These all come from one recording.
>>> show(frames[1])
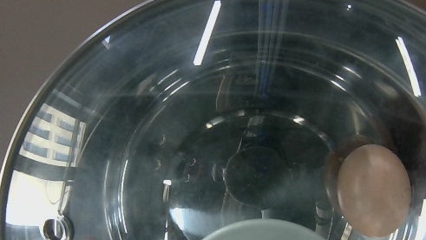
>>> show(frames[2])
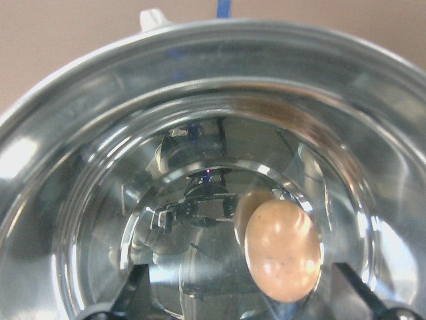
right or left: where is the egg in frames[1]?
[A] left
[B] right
B

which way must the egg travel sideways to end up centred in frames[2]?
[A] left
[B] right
A

